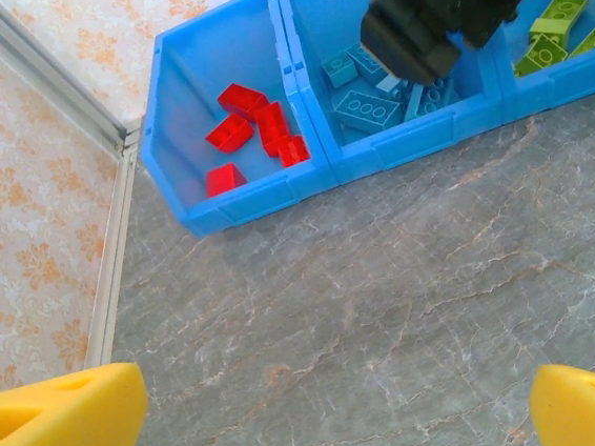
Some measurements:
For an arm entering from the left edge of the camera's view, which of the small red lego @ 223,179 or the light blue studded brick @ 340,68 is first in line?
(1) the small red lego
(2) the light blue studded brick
1
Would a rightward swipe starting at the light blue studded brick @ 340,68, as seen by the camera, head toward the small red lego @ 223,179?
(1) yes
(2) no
2
